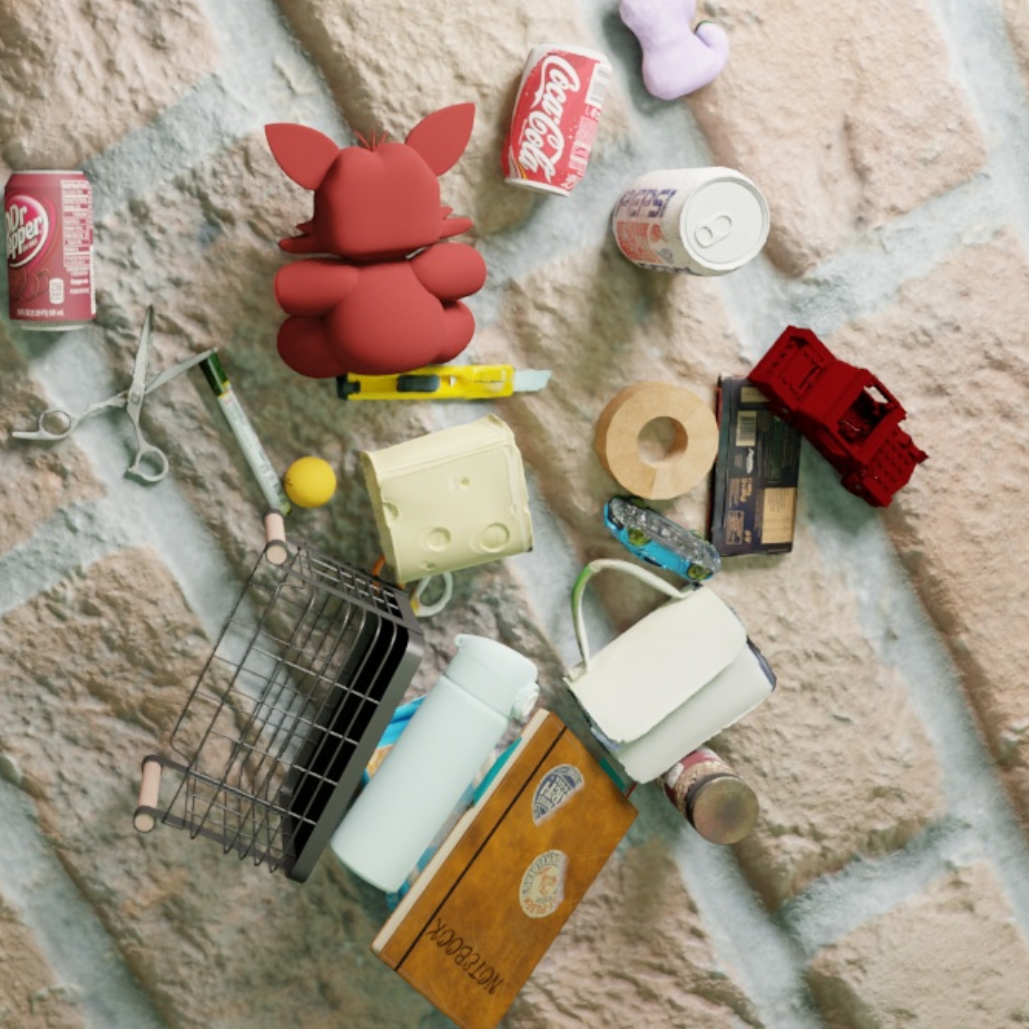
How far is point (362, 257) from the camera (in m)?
0.987
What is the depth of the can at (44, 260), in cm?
104.6
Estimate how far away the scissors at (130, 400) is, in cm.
109.2
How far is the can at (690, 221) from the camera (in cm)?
105.9
